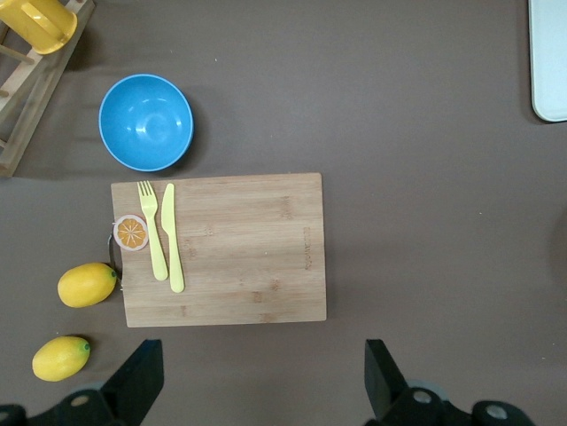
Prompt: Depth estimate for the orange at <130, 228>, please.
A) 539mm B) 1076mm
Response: A

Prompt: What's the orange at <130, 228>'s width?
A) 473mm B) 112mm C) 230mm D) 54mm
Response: D

